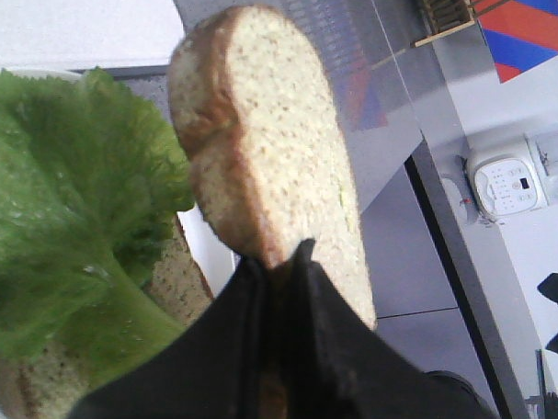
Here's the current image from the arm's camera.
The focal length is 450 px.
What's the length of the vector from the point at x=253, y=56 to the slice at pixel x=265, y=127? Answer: 19 mm
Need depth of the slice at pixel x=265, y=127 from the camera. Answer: 115 mm
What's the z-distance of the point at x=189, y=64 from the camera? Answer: 110 mm
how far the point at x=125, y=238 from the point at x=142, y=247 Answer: 12 mm
